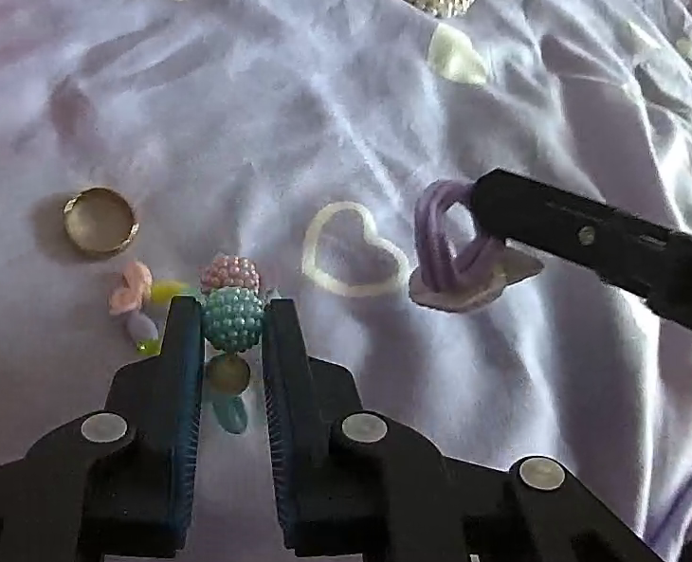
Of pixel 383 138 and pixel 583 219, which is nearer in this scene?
pixel 583 219

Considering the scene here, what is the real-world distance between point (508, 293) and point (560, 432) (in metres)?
0.055

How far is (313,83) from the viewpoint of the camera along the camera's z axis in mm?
227

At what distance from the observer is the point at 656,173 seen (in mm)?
273

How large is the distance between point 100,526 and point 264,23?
0.214 m

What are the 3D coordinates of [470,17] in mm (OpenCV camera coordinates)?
(75, -142, 300)

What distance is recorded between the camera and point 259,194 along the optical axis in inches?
7.58

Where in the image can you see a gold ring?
(100,220)

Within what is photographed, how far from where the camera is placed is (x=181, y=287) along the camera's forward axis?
16.5cm

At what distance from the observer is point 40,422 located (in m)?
0.133

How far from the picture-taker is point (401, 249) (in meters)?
0.203

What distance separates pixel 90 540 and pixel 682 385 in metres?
0.247

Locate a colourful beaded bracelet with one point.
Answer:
[230,318]

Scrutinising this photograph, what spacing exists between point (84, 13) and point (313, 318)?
0.147m

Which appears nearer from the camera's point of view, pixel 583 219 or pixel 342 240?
pixel 583 219

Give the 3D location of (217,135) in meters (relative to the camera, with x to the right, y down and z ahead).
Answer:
(-0.045, -0.051, 0.197)

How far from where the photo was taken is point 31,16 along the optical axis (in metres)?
0.184

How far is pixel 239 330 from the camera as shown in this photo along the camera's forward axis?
121 mm

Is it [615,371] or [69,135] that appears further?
[615,371]
